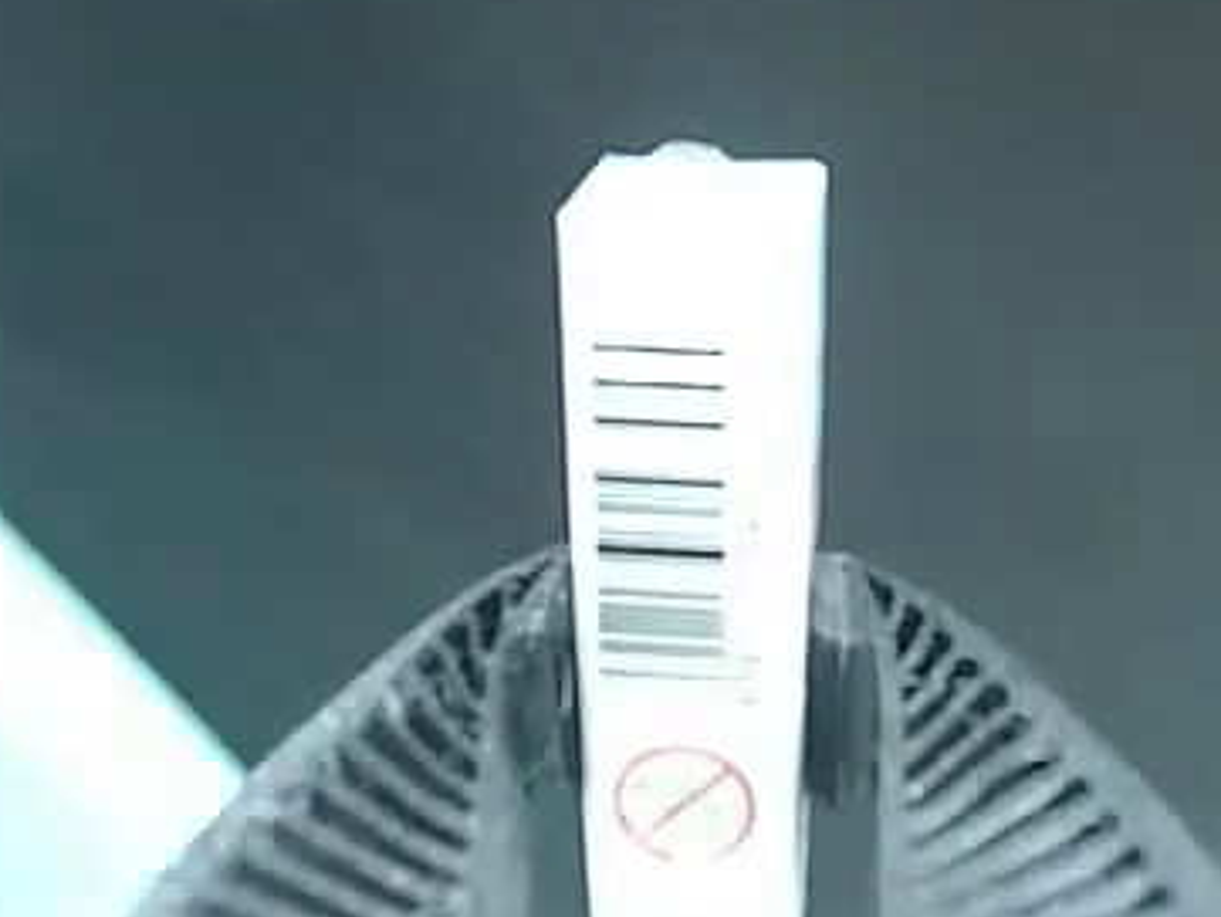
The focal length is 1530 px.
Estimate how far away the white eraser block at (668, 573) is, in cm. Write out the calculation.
Actual span ~ 1.8 cm
Edge pixels: (568, 571), (805, 577)
Apparent span = sqrt((805 - 568)**2 + (577 - 571)**2) = 237 px
Depth = focal length * actual span / apparent span = 1530 * 1.8 / 237 = 11.6 cm
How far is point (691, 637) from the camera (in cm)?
12.0
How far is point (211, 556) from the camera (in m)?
0.325
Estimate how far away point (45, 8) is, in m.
0.368
